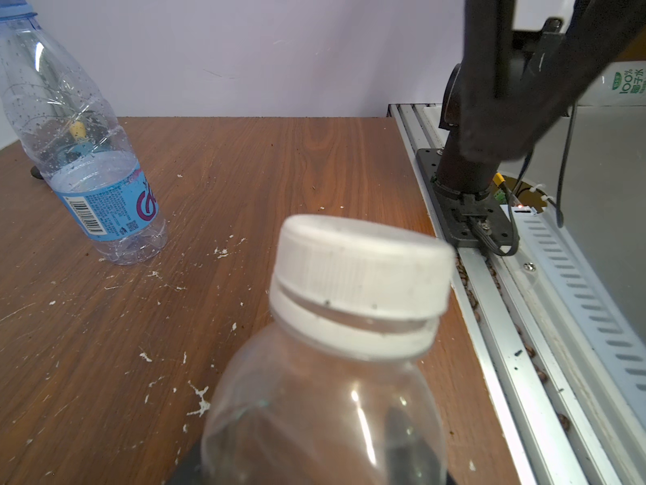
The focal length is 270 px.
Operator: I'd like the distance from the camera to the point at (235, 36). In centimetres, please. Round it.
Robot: 51
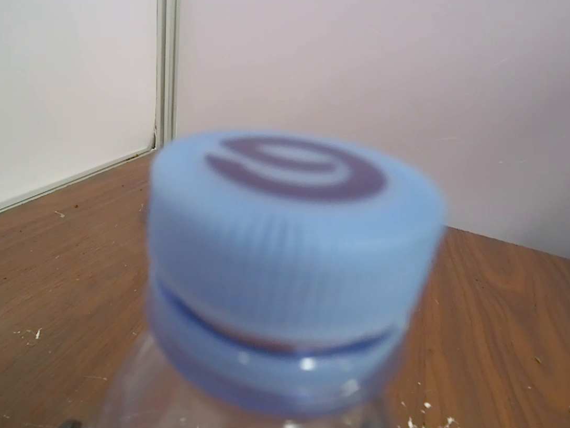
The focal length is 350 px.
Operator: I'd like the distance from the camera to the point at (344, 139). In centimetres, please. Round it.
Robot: 61
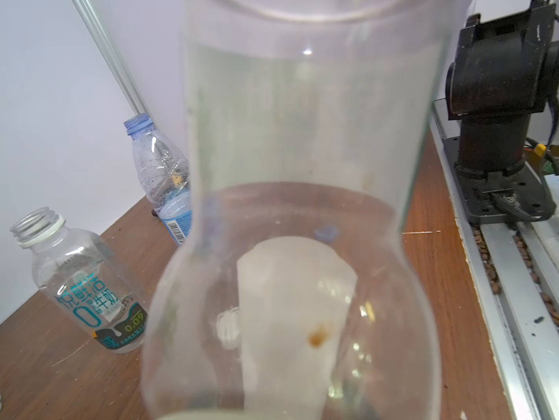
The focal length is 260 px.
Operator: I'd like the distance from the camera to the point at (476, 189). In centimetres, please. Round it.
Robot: 31
